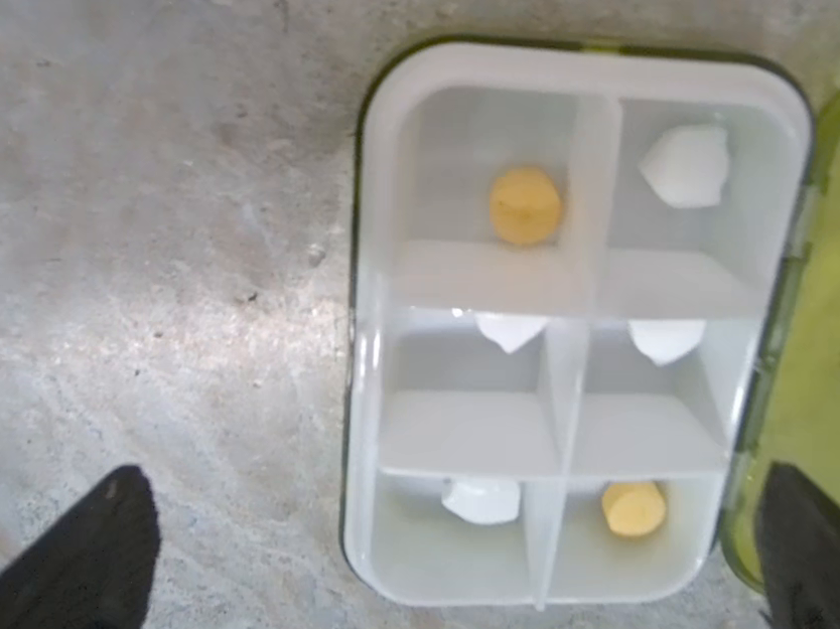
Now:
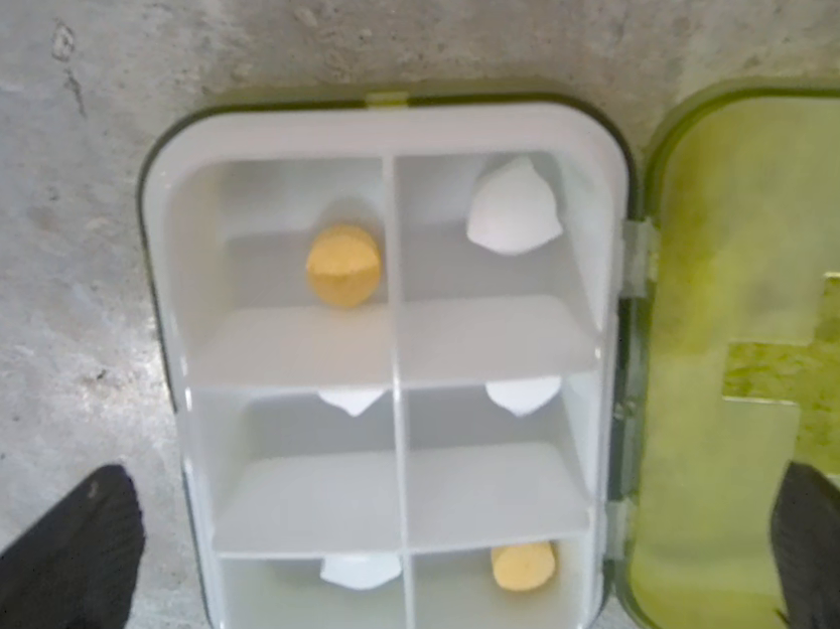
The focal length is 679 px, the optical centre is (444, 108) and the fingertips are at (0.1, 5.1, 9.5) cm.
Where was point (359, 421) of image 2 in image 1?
[509, 359]
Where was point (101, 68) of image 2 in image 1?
out of view
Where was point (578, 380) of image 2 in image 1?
[721, 335]
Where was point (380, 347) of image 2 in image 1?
[556, 284]
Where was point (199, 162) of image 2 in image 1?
[438, 84]
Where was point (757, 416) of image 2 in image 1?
out of view
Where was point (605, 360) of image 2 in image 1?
[762, 314]
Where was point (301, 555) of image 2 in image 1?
[452, 476]
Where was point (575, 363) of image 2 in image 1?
[730, 316]
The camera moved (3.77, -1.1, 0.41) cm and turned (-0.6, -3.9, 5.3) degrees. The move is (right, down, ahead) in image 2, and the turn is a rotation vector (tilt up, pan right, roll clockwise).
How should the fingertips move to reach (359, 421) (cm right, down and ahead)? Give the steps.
In image 1: (509, 359)
Lens distortion: small
Corrected for the turn = (509, 359) rotated by (0.6, 3.9, -5.3) degrees = (578, 344)
Disparity in x = 578 − 359 = 219 px
Pixels from centre = 578 − 444 = 134 px
Depth = (focal length × move right − pixels from centre × move ahead) ÷ disparity = (679 × 3.77 − 134 × 0.41) ÷ 219 = (2559.83 − 54.94) ÷ 219 = 2504.89 ÷ 219 = 11.4 cm
Right of the camera ≈ -1.4 cm
Down from the camera ≈ 4.9 cm
Offset = (right, down, depth) − fingertips = (-1.4, 4.9, 11.4) − (0.1, 5.1, 9.5) = (-1.5, -0.2, 1.9) cm
Between the fingers? no
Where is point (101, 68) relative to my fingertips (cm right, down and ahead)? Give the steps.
In image 1: out of view, so can't triangulate
Depth ≈ 10.4 cm
Right of the camera = (x − centre x) × depth ÷ focal length = (101 − 444) × 10.4 ÷ 679 = -5.3 cm
Down from the camera = (y − centre y) × depth ÷ focal length = (68 − 108) × 10.4 ÷ 679 = -0.6 cm
Offset = (right, down, depth) − fingertips = (-5.3, -0.6, 10.4) − (0.1, 5.1, 9.5) = (-5.4, -5.7, 0.9) cm
Between the fingers? no
